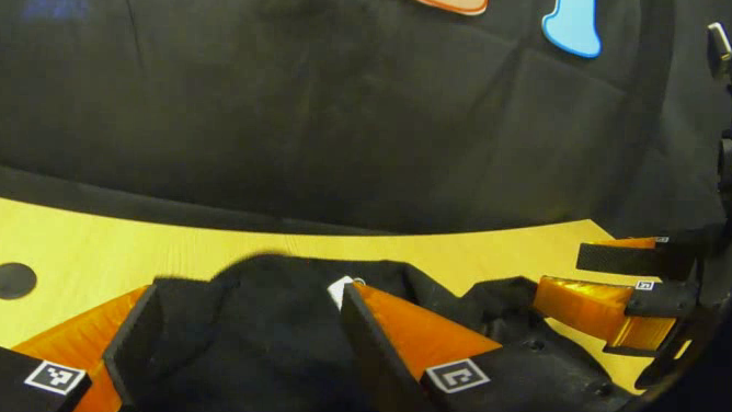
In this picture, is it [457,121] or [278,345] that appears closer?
[278,345]

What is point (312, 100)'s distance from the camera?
39.7 cm

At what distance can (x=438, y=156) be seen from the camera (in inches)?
19.45

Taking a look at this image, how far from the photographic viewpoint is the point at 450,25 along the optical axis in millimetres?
398

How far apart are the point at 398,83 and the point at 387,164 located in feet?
0.41

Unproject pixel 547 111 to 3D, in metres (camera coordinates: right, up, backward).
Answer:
(0.325, 0.156, -0.520)

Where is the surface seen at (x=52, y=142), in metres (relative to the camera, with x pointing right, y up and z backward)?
(-0.393, 0.075, -0.300)

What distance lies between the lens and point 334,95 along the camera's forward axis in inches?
15.83

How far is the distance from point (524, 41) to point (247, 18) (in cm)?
41.1

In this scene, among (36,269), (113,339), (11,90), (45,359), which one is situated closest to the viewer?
(45,359)

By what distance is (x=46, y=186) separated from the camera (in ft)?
1.01

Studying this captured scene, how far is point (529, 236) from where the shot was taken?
54.6 cm

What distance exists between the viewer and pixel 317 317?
0.28m

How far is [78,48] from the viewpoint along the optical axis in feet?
0.85

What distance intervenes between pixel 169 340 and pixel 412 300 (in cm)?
21.7

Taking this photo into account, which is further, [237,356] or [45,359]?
[237,356]

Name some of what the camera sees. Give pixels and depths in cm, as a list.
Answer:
- black garment (256, 380): 20.6 cm
- yellow wooden table (70, 260): 22.3 cm

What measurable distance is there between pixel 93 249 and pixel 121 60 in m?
0.25
